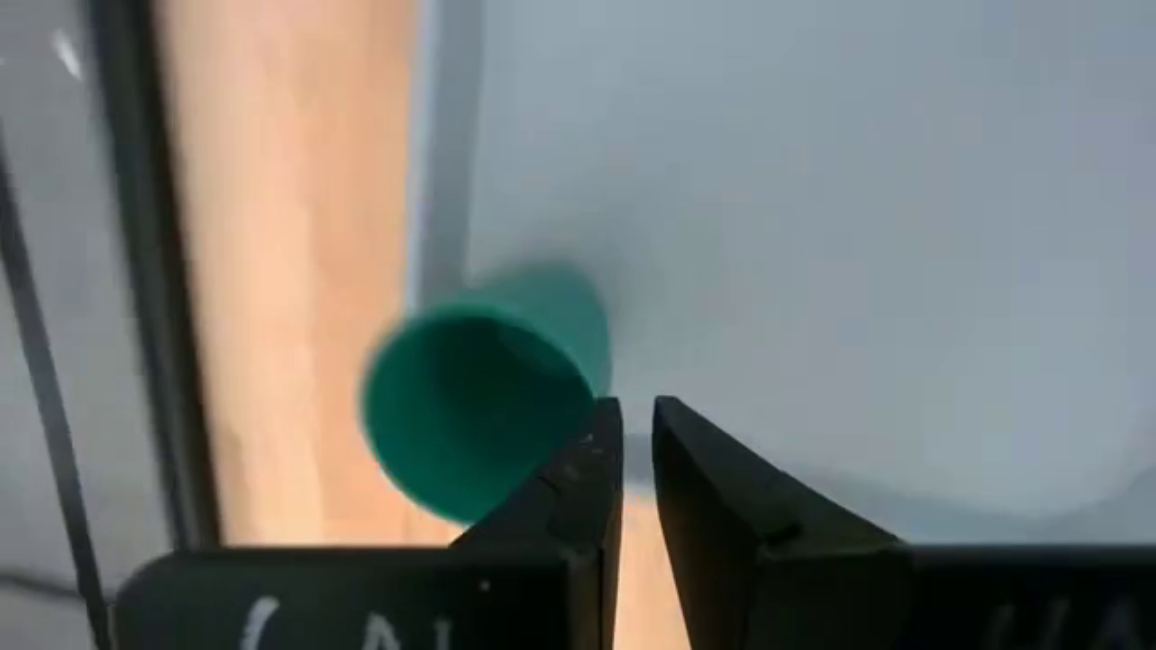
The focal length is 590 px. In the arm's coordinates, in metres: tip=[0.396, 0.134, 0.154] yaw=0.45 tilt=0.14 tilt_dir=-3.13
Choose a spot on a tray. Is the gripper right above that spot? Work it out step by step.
Tray: pixel (837, 183)
Where the gripper would land: (651, 281)
Gap right in the image ≈ 0.068 m
Gap up in the image ≈ 0.040 m
Image right, in the arm's axes = (cos(yaw), sin(yaw)) = (cos(0.45), sin(0.45)) = (0.900, 0.435)
Image up, in the arm's axes = (-sin(yaw), cos(yaw)) = (-0.435, 0.900)
Move = gap right * image right + gap up * image up = 0.068 * (0.900, 0.435) + 0.040 * (-0.435, 0.900) = (0.044, 0.066) m
New position = tip + move = (0.396, 0.134) + (0.044, 0.066) = (0.440, 0.200) m
Distance to move = sqrt(0.044^2 + 0.066^2) = 0.079 m
Lined up (within 0.02 m)? 0.079 >= 0.02, so no
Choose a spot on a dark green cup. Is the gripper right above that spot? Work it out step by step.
Dark green cup: pixel (488, 378)
Where the gripper would land: (651, 281)
Gap right in the image ≈ -0.062 m
Gap up in the image ≈ -0.033 m
Image right, in the arm's axes = (cos(yaw), sin(yaw)) = (cos(0.45), sin(0.45)) = (0.900, 0.435)
Image up, in the arm's axes = (-sin(yaw), cos(yaw)) = (-0.435, 0.900)
Move = gap right * image right + gap up * image up = -0.062 * (0.900, 0.435) + (-0.033) * (-0.435, 0.900) = (-0.041, -0.057) m
New position = tip + move = (0.396, 0.134) + (-0.041, -0.057) = (0.355, 0.077) m
Distance to move = sqrt((-0.041)^2 + (-0.057)^2) = 0.070 m
Lined up (within 0.02 m)? 0.070 >= 0.02, so no
